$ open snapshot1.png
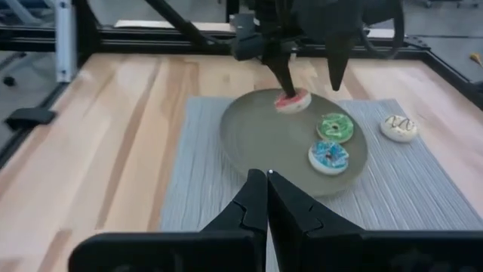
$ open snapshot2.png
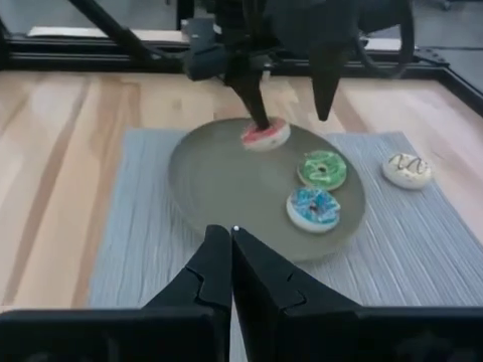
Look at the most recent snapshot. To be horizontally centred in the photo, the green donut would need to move left.
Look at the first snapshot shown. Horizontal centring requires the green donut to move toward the left.
